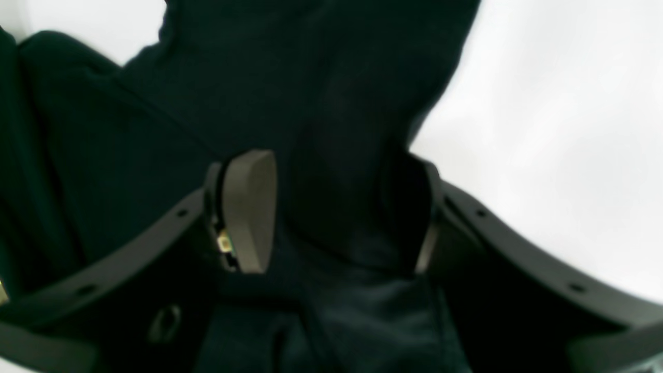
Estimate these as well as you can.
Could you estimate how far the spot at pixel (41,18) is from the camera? About 20.5 cm.
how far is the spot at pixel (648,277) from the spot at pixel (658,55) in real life About 8.2 cm.
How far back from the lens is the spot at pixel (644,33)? About 9.3 cm.
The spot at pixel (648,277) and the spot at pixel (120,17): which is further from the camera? The spot at pixel (120,17).
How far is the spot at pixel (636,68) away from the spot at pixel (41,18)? About 34.9 cm.
